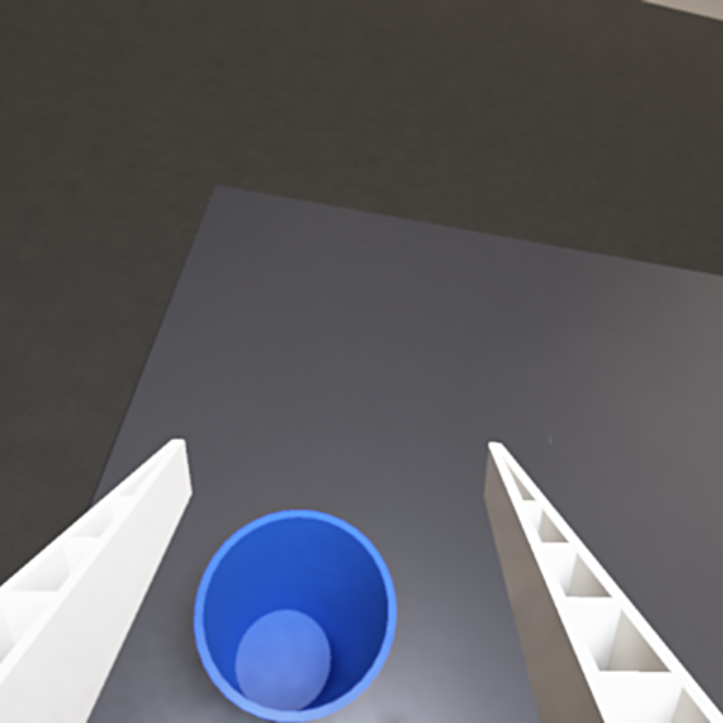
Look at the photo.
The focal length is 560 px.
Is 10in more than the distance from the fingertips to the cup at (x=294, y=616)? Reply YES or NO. YES
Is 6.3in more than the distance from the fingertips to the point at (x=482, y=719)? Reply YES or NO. NO
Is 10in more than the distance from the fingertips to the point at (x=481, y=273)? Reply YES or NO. NO
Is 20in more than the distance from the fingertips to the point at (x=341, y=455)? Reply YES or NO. YES
